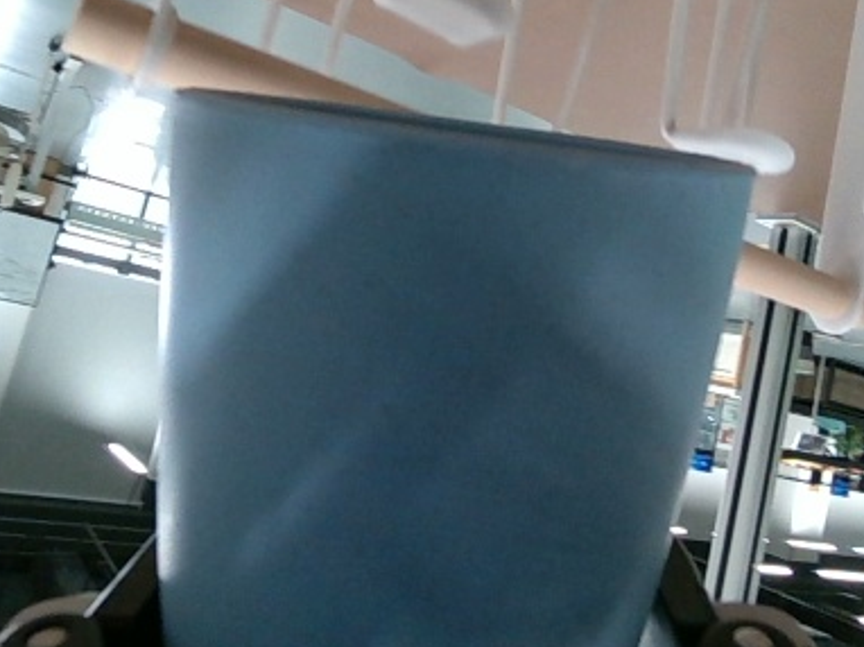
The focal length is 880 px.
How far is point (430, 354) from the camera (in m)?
0.090
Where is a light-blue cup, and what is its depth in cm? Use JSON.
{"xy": [442, 326], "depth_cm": 9.0}
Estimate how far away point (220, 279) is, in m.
0.091
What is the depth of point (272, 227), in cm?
8.8
